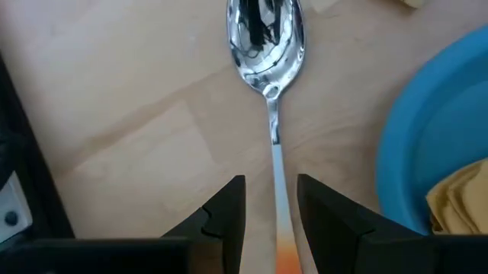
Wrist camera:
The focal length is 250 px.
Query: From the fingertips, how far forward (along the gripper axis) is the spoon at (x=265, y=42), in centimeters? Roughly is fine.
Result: 5 cm
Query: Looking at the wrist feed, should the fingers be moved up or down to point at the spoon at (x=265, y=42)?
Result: up
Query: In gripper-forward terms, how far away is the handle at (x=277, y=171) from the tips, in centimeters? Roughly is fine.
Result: 3 cm
